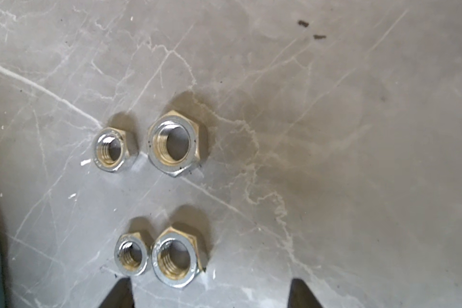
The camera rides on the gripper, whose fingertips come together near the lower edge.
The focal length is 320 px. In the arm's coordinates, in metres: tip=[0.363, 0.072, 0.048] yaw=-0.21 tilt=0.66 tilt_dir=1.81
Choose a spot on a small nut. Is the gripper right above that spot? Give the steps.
Small nut: at (116, 144)
Where the gripper would land: (237, 252)
Offset right in the picture: about -0.060 m
Offset up in the picture: about 0.042 m
Picture right, in the arm's axes = (cos(yaw), sin(yaw)) = (cos(-0.21), sin(-0.21)) = (0.978, -0.208)
Picture up, in the arm's axes = (-sin(yaw), cos(yaw)) = (0.208, 0.978)
Move = offset right * picture right + offset up * picture up = -0.060 * (0.978, -0.208) + 0.042 * (0.208, 0.978) = (-0.050, 0.054) m
New position = tip + move = (0.363, 0.072) + (-0.050, 0.054) = (0.313, 0.126) m
Length of the move = sqrt((-0.050)^2 + 0.054^2) = 0.074 m
Lined up (within 0.02 m)? 0.074 >= 0.02, so no
